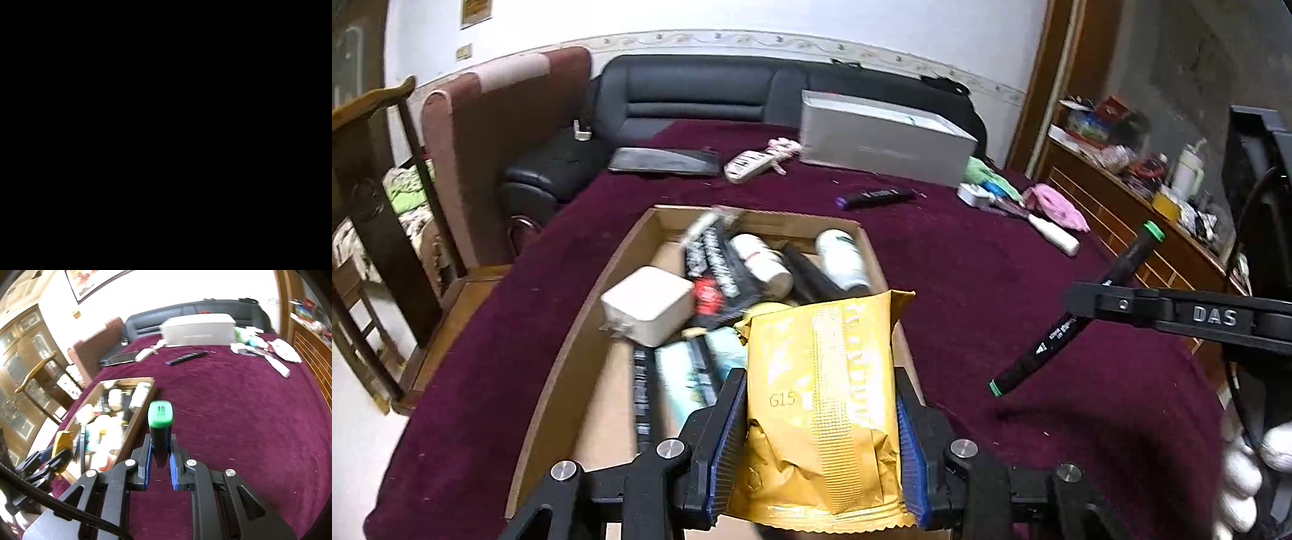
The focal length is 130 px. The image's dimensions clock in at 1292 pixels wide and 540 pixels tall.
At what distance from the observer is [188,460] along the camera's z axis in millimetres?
79

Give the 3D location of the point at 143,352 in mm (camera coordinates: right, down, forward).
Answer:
(-67, -222, 491)

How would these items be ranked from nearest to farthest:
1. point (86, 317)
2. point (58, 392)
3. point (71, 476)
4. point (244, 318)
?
1. point (71, 476)
2. point (58, 392)
3. point (244, 318)
4. point (86, 317)

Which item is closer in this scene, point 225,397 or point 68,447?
point 68,447

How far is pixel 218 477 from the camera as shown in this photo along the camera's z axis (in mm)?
65

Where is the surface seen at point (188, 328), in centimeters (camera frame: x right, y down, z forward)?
(10.6, -28.8, 40.1)

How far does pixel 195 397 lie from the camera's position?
0.936ft

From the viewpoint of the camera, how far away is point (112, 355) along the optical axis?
132.5 centimetres

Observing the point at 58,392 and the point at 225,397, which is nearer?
the point at 225,397

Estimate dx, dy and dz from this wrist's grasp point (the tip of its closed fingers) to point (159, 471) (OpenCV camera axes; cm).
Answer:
(-0.2, 7.3, 7.1)

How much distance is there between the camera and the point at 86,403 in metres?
0.350

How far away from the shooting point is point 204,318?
43.1cm

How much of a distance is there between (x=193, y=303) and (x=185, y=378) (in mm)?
1354

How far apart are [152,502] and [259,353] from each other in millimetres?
514

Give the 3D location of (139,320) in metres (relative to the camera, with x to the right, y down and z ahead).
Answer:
(-0.263, -1.081, 1.342)

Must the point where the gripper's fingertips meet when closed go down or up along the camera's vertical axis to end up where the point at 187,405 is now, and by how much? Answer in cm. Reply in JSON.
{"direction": "up", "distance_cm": 4.1}

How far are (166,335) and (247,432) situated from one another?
0.443m

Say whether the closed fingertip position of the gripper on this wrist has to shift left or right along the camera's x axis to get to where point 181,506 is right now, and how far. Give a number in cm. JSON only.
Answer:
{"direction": "right", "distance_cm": 3.2}

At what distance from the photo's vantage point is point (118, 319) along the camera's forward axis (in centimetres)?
149.0

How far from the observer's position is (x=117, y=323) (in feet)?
4.828

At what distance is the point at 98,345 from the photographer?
127.6 cm

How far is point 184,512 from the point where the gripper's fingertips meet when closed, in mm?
127

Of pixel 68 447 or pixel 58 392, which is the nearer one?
pixel 68 447

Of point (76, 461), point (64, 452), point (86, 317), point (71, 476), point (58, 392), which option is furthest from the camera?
point (86, 317)

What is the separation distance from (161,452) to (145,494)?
13.9 cm

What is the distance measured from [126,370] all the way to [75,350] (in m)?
1.033

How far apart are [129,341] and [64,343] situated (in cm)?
212.6
